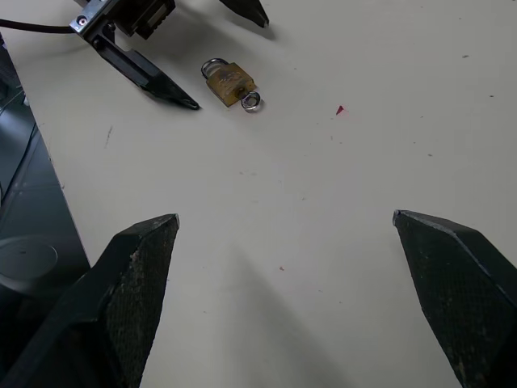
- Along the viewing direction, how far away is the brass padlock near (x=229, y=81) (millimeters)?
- The camera is 201 mm from the brass padlock near (x=229, y=81).
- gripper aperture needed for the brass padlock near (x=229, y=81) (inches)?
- About 0.9 in, judging by the image.
